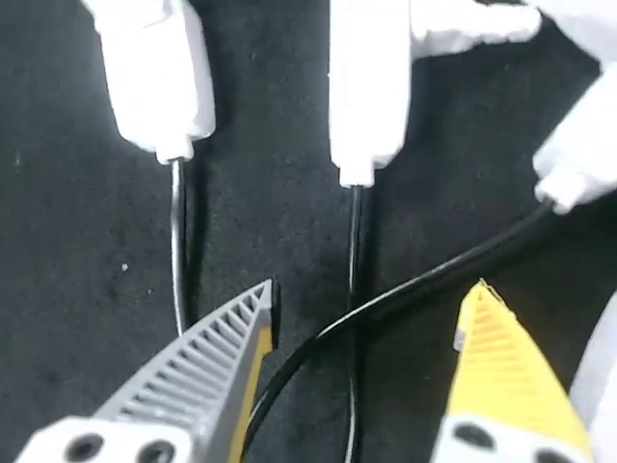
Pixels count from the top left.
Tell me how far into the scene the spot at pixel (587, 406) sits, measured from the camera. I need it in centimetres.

About 11.2 centimetres.

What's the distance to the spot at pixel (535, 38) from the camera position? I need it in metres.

About 0.133 metres.

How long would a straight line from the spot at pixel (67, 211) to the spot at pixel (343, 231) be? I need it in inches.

About 4.0 inches.

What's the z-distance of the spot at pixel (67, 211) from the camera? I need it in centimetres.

About 16.2 centimetres.

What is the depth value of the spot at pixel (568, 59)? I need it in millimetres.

About 130 millimetres.

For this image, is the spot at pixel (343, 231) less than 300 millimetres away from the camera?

Yes.

